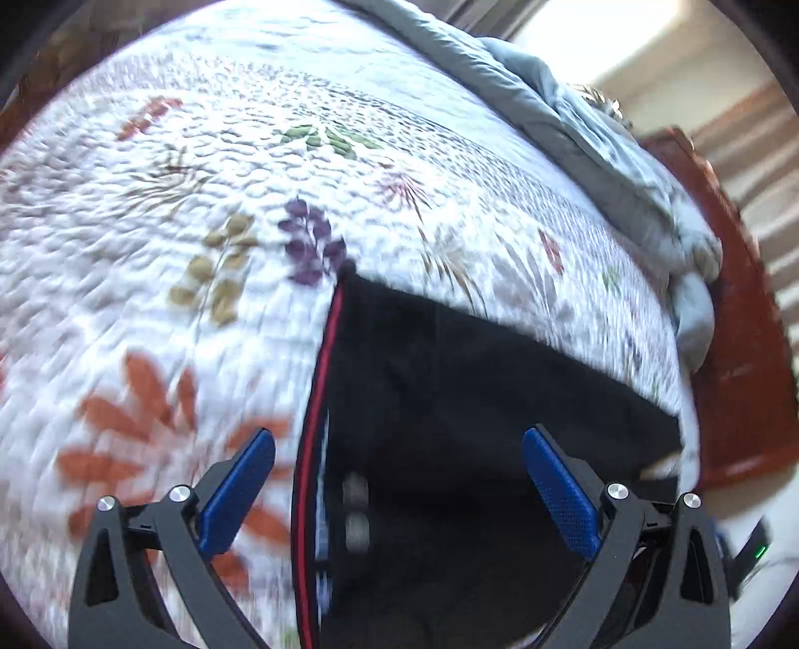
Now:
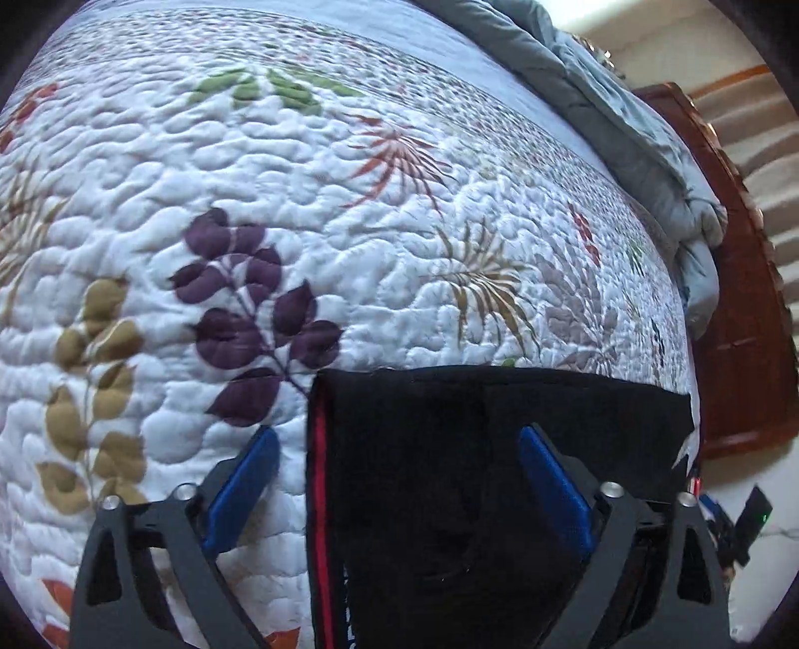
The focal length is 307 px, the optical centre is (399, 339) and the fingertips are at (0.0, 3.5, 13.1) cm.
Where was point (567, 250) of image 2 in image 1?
[525, 256]
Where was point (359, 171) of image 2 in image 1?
[375, 193]
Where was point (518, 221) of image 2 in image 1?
[480, 231]
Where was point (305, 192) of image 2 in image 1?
[345, 199]
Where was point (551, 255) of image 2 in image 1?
[506, 256]
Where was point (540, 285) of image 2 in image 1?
[491, 272]
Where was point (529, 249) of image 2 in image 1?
[487, 249]
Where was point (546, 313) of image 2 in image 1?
[495, 289]
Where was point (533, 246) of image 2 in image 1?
[490, 248]
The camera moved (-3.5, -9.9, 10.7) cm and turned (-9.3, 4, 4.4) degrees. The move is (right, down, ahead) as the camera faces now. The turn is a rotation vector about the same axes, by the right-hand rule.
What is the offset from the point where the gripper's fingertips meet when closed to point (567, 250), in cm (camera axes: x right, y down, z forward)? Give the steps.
In image 1: (525, 256)
Lens distortion: too large to triangulate
Depth: about 27.5 cm
Right of the camera: about 17.5 cm
Down from the camera: about -9.2 cm
From the fingertips = (right, down, depth) - fingertips = (17.5, -9.2, 27.5) - (0.0, 3.5, 13.1) = (17.5, -12.7, 14.4) cm
Is that point where the fingertips would close? no
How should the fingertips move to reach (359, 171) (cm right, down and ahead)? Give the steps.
In image 1: (375, 193)
Lens distortion: too large to triangulate
Depth: about 16.2 cm
Right of the camera: about -2.4 cm
Down from the camera: about -10.0 cm
From the fingertips = (right, down, depth) - fingertips = (-2.4, -10.0, 16.2) - (0.0, 3.5, 13.1) = (-2.4, -13.5, 3.1) cm
Is that point where the fingertips would close? no
